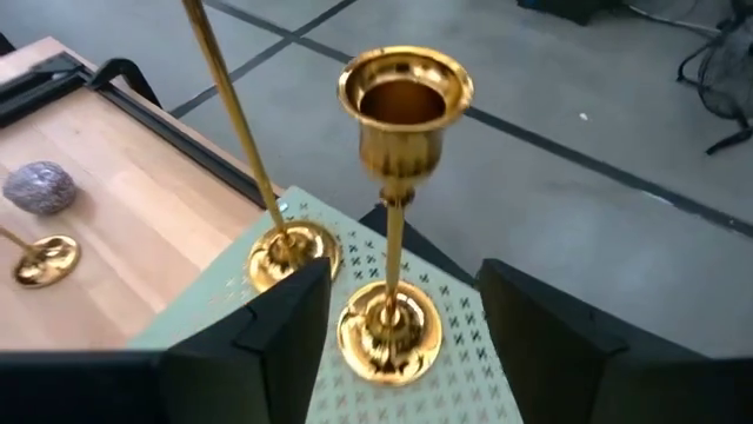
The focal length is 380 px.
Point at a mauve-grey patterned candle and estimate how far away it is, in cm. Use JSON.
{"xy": [38, 187], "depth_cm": 44.8}
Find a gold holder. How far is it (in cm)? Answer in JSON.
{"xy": [404, 86], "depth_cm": 11.0}
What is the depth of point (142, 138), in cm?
55.1
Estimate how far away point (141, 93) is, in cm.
64.7
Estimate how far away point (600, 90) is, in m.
1.923
